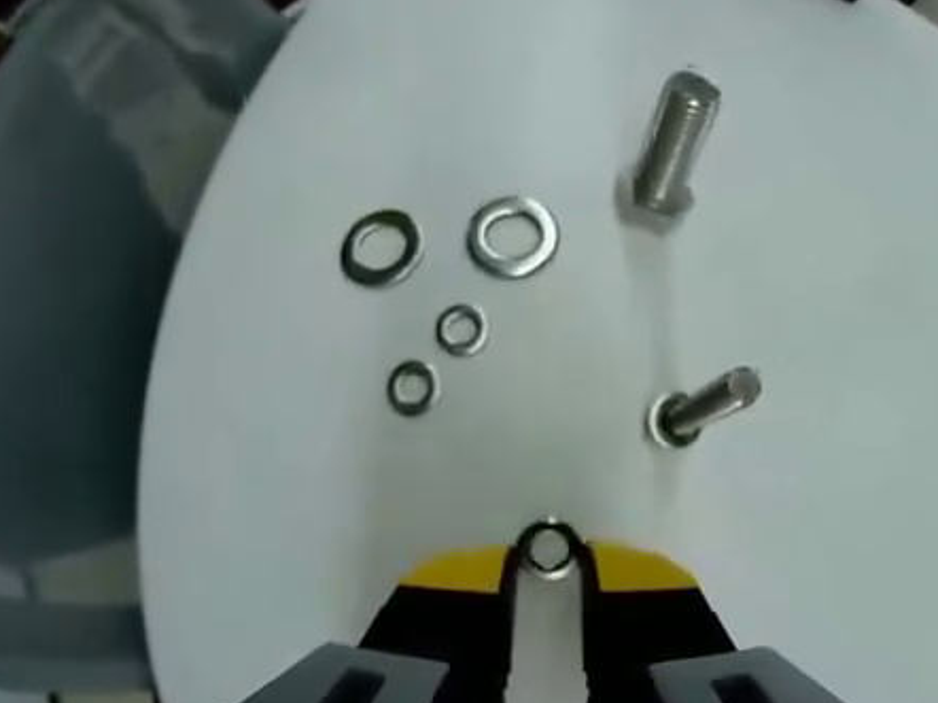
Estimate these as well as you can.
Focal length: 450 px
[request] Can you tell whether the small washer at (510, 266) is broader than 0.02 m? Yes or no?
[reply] yes
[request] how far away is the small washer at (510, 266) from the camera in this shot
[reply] roughly 0.170 m
